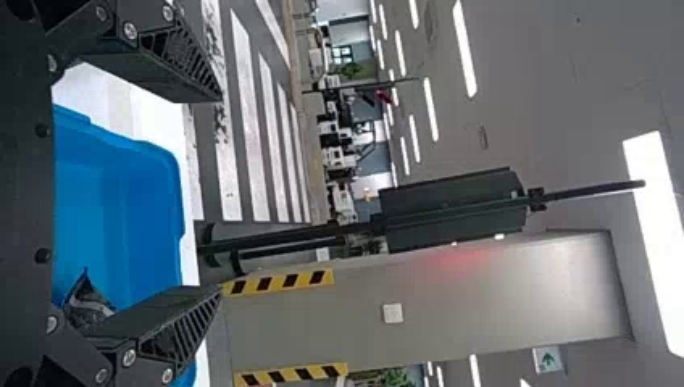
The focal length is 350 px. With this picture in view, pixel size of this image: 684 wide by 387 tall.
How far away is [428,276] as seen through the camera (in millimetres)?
2413

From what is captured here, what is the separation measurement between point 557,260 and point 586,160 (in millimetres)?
789

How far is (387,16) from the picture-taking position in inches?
276.70

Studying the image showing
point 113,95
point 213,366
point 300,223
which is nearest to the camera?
point 113,95

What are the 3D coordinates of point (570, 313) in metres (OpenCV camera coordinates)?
(1.487, 0.815, 2.319)

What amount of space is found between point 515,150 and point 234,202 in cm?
286.9

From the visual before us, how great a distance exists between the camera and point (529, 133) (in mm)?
3331

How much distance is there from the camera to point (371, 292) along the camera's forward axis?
95.36 inches

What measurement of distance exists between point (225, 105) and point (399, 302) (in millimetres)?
2201

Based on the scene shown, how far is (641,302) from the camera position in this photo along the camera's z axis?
2.17 meters

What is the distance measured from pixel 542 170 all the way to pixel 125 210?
11.260 feet

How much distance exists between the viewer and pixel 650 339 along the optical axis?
6.993 ft

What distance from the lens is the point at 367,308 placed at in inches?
94.90

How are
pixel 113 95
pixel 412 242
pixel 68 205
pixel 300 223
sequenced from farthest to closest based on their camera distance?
1. pixel 300 223
2. pixel 412 242
3. pixel 113 95
4. pixel 68 205

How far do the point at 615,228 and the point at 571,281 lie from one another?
0.46 metres

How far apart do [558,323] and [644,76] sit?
5.221 feet

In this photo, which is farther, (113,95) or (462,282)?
(462,282)

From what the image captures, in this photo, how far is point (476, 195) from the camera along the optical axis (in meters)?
1.75

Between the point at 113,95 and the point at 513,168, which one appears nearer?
the point at 113,95

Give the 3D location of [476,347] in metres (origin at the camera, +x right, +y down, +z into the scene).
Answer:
(0.867, 1.047, 2.338)

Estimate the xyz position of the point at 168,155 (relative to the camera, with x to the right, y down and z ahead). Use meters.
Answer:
(-0.252, -0.051, 0.491)

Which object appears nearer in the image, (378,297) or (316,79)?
(378,297)

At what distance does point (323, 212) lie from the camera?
7.65 metres
